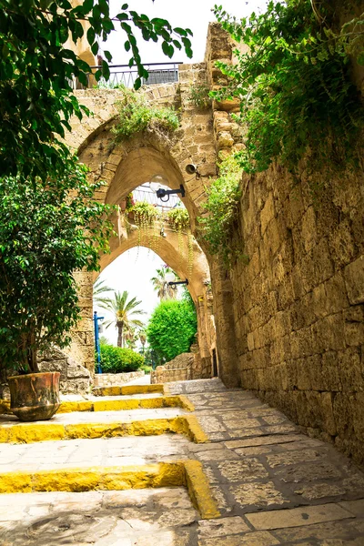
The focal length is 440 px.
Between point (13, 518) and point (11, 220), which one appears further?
point (11, 220)

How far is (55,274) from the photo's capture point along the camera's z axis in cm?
517

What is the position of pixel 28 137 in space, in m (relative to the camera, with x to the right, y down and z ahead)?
(-0.81, -0.72, 2.36)

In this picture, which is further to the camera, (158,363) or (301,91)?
(158,363)

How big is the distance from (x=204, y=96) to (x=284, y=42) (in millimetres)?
6456

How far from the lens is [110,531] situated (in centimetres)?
223

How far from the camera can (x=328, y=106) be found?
2129mm

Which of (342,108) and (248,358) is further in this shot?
(248,358)

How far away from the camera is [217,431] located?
12.0 feet

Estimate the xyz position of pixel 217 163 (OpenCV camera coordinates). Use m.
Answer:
(0.59, -1.85, 7.50)

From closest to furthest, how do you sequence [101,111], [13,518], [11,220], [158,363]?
[13,518] → [11,220] → [101,111] → [158,363]

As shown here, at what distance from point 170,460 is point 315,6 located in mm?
2924

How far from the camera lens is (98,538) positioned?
2.17 metres

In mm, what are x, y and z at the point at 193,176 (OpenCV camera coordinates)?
(205, -1744, 8000)

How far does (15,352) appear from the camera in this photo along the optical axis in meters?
5.04

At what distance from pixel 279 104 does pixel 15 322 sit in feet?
12.6

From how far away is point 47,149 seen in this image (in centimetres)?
241

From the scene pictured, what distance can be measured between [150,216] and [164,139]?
5997mm

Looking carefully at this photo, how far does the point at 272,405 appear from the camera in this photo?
14.0 ft

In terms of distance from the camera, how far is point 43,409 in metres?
4.86

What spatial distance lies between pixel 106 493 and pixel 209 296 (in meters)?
10.2

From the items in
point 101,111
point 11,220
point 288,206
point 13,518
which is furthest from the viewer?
point 101,111

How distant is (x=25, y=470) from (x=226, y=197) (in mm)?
3809
